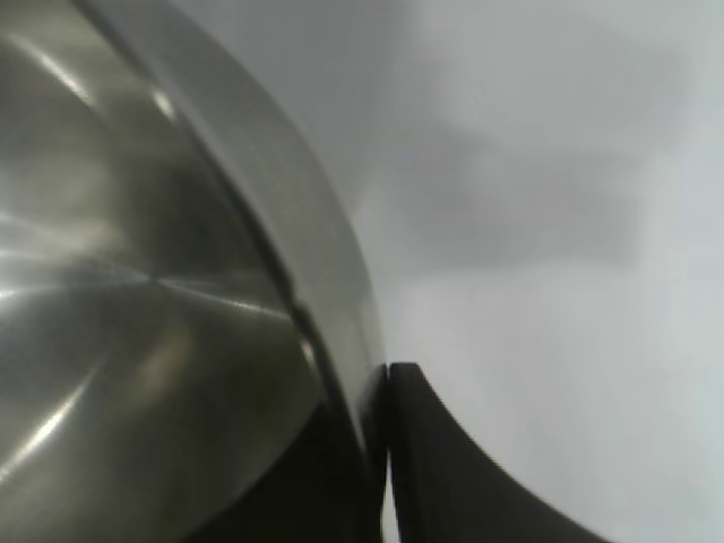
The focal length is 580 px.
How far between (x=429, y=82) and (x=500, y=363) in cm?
8.6

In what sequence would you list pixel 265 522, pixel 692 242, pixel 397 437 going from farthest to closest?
pixel 692 242, pixel 397 437, pixel 265 522

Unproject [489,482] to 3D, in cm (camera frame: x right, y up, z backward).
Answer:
(1.6, -2.9, -7.5)

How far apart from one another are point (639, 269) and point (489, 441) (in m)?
0.069

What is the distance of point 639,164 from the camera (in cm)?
15.1

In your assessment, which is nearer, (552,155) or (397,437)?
(397,437)

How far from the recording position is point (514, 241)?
168mm

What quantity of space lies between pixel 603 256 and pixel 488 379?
5.1cm

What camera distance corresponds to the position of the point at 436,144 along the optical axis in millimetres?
172

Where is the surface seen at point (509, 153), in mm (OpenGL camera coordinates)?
(41, 30, -164)

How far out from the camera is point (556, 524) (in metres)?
0.065

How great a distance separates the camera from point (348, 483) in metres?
0.076

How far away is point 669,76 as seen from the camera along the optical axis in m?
0.145

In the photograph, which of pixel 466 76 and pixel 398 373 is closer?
pixel 398 373

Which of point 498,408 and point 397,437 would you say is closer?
point 397,437

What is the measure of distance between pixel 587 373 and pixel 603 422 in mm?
15

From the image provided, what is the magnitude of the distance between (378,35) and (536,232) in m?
0.073

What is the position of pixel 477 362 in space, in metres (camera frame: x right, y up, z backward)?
(0.035, -0.032, -0.179)

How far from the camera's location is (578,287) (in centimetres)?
16.2

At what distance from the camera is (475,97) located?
0.165 m

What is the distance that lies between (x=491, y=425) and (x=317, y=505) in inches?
4.77

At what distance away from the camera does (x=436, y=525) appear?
0.213 ft

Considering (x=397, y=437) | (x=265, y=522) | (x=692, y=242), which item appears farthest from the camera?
(x=692, y=242)
